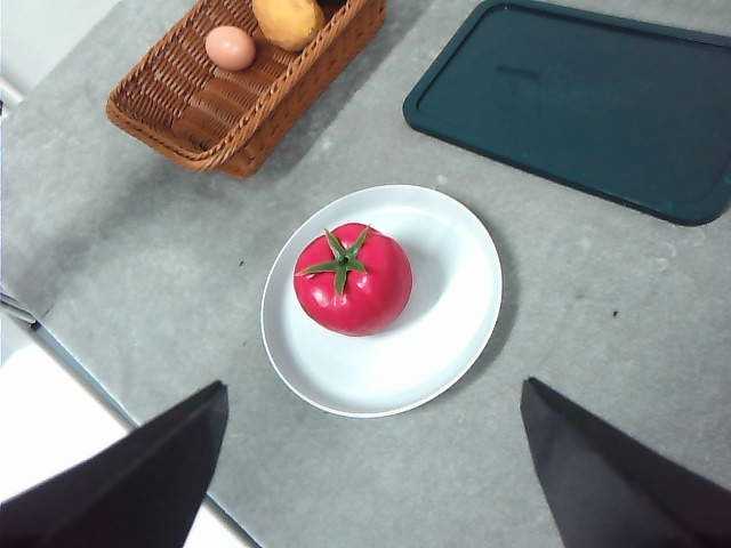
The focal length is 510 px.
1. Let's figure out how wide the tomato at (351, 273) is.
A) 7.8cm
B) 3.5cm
A) 7.8cm
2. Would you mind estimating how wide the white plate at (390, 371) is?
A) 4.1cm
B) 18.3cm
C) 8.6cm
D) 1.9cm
B) 18.3cm
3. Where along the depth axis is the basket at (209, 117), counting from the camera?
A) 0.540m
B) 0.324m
A) 0.540m
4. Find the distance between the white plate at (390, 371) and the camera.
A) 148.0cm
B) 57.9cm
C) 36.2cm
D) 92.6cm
C) 36.2cm
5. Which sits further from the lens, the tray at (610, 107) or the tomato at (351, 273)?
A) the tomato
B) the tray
B) the tray
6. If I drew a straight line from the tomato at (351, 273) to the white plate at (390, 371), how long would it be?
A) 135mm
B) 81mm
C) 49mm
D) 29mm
B) 81mm
